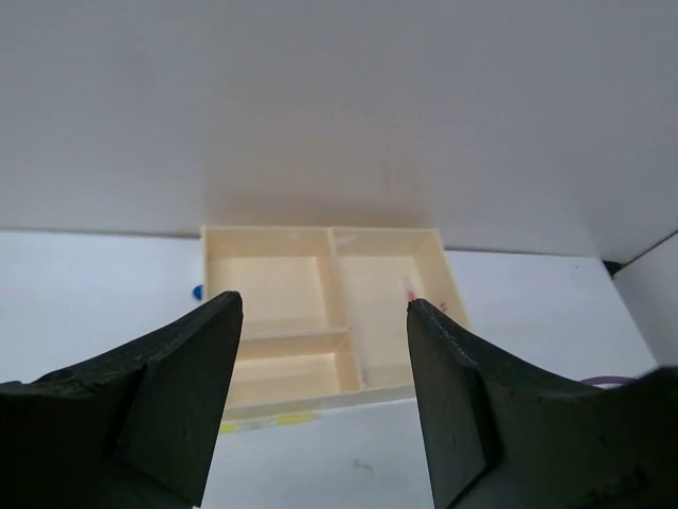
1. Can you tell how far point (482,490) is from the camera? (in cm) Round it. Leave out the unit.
8
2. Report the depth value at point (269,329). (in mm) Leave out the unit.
541
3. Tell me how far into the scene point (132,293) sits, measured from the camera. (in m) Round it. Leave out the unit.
0.52
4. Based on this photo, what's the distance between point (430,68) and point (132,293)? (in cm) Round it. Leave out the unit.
43
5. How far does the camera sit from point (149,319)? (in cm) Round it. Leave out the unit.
51
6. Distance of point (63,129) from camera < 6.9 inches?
no
